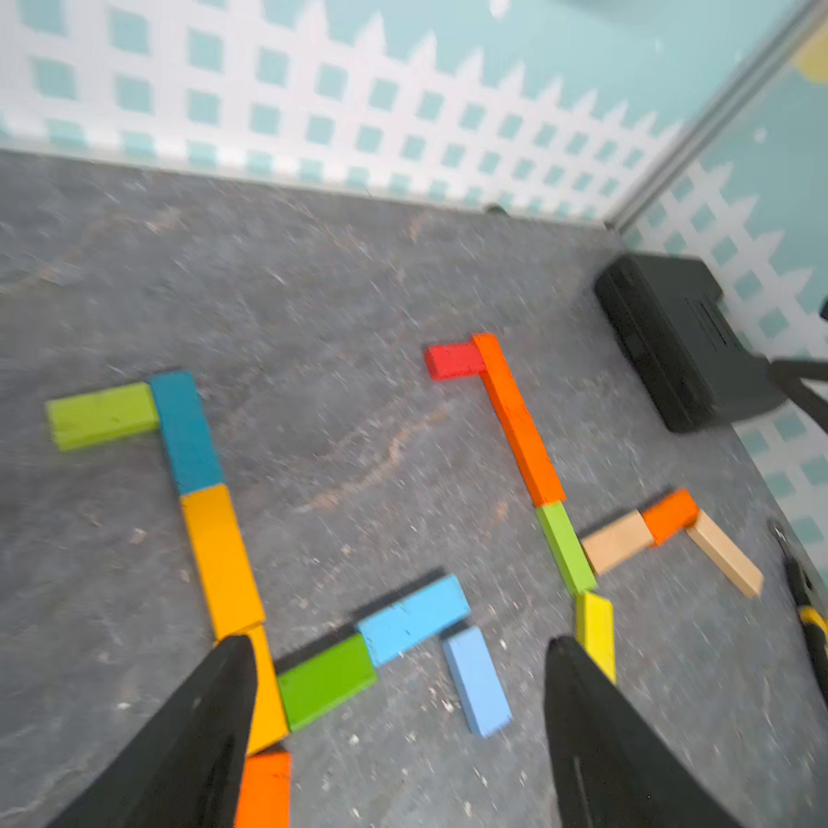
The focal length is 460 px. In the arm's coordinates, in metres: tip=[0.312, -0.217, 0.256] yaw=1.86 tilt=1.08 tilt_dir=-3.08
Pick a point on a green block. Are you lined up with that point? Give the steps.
Green block: pixel (328, 679)
Spot straight below the gripper: (246, 699)
Error right in the picture ≈ 0.048 m
Error up in the picture ≈ 0.010 m
Picture right, in the arm's axes = (cos(yaw), sin(yaw)) = (cos(1.86), sin(1.86)) = (-0.285, 0.958)
Picture up, in the arm's axes = (-sin(yaw), cos(yaw)) = (-0.958, -0.285)
Move = error right × picture right + error up × picture up = 0.048 × (-0.285, 0.958) + 0.010 × (-0.958, -0.285) = (-0.023, 0.043) m
Goal = tip + move = (0.312, -0.217) + (-0.023, 0.043) = (0.289, -0.174) m
Length of the move = √((-0.023)² + 0.043²) = 0.049 m
Lined up (within 0.02 m)? 0.049 ≥ 0.02, so no
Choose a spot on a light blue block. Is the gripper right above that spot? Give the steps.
Light blue block: pixel (397, 628)
Spot straight below the gripper: (246, 699)
Error right in the picture ≈ 0.096 m
Error up in the picture ≈ 0.040 m
Picture right, in the arm's axes = (cos(yaw), sin(yaw)) = (cos(1.86), sin(1.86)) = (-0.285, 0.958)
Picture up, in the arm's axes = (-sin(yaw), cos(yaw)) = (-0.958, -0.285)
Move = error right × picture right + error up × picture up = 0.096 × (-0.285, 0.958) + 0.040 × (-0.958, -0.285) = (-0.066, 0.081) m
Goal = tip + move = (0.312, -0.217) + (-0.066, 0.081) = (0.246, -0.136) m
Length of the move = √((-0.066)² + 0.081²) = 0.104 m
Lined up (within 0.02 m)? 0.104 ≥ 0.02, so no
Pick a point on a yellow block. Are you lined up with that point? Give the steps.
Yellow block: pixel (208, 510)
Spot straight below the gripper: (246, 699)
Error right in the picture ≈ -0.043 m
Error up in the picture ≈ 0.102 m
Picture right, in the arm's axes = (cos(yaw), sin(yaw)) = (cos(1.86), sin(1.86)) = (-0.285, 0.958)
Picture up, in the arm's axes = (-sin(yaw), cos(yaw)) = (-0.958, -0.285)
Move = error right × picture right + error up × picture up = -0.043 × (-0.285, 0.958) + 0.102 × (-0.958, -0.285) = (-0.085, -0.070) m
Goal = tip + move = (0.312, -0.217) + (-0.085, -0.070) = (0.227, -0.287) m
Length of the move = √((-0.085)² + (-0.070)²) = 0.110 m
Lined up (within 0.02 m)? 0.110 ≥ 0.02, so no
